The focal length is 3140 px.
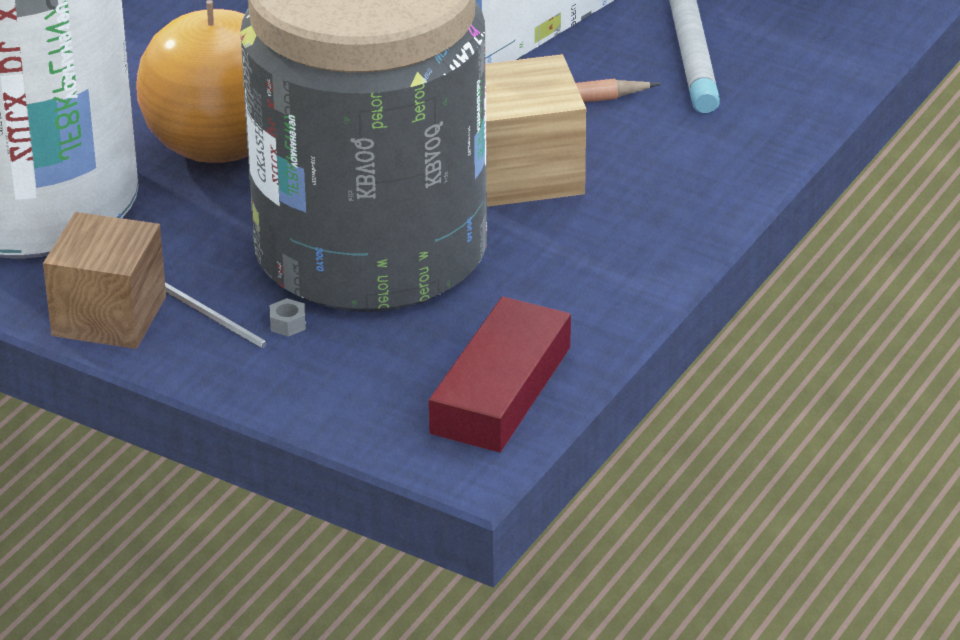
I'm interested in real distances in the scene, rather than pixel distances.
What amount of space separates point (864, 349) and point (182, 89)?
1.227 metres

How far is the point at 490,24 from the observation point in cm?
128.4

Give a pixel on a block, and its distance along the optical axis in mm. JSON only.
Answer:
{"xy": [105, 280], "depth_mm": 1138}

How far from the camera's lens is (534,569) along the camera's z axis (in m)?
2.172

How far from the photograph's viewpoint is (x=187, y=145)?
1.226 meters

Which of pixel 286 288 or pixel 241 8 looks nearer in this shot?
pixel 286 288

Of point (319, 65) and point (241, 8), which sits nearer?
point (319, 65)

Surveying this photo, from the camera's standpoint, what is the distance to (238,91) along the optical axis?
121.4 cm

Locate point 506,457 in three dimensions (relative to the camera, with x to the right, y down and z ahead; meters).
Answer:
(0.009, 0.048, 1.103)

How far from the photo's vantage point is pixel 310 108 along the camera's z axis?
1.114 metres

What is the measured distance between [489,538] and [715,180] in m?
0.225

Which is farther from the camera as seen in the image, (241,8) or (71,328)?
(241,8)

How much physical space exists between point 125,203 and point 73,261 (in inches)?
2.90

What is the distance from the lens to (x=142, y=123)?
1274mm

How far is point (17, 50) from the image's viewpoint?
3.733 feet

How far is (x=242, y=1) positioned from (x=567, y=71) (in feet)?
0.609

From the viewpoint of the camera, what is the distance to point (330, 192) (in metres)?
1.133

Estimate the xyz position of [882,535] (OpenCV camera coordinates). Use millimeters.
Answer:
(281, 151, 2197)
